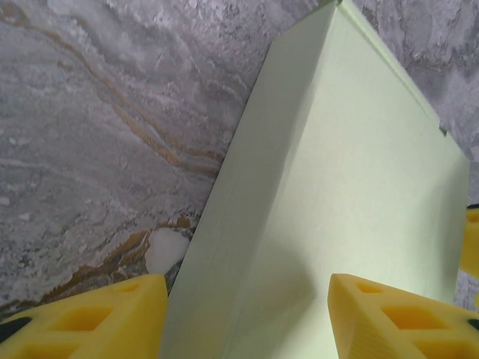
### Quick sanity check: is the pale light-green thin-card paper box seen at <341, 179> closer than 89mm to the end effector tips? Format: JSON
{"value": true}

